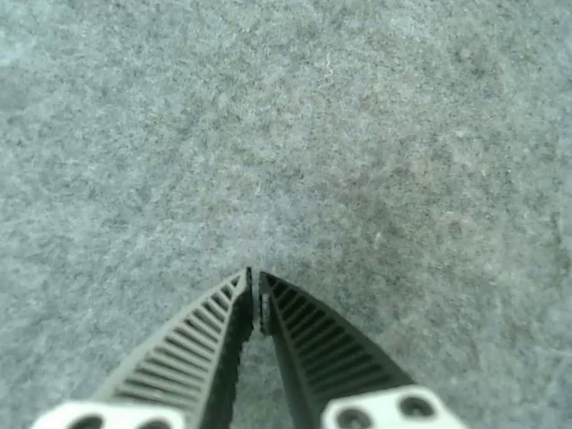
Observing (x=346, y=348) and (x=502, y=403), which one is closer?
(x=346, y=348)

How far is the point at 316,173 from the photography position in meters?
0.16

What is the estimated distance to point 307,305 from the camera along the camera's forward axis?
11.2cm

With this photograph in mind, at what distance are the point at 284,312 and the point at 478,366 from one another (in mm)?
103

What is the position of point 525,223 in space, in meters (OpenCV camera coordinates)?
(0.104, 0.005, 0.173)

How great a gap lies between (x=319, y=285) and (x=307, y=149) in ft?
0.18

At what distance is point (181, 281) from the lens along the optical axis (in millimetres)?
153

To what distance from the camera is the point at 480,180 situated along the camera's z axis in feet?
0.56

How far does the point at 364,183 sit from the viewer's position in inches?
6.53

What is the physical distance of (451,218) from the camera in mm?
168

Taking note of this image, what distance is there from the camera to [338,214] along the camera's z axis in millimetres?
164

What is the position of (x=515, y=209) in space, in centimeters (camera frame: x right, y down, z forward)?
(10.0, -0.1, 17.3)

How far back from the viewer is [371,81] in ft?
0.56

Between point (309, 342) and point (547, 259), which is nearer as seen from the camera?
point (309, 342)

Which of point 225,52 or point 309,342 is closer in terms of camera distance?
point 309,342

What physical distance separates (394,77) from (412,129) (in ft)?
0.08

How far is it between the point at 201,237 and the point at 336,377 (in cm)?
8.4

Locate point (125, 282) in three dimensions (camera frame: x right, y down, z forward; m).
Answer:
(-0.056, 0.026, 0.150)

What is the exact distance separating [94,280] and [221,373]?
79 mm

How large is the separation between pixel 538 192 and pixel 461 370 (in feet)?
0.27

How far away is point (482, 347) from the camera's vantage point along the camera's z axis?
0.17m
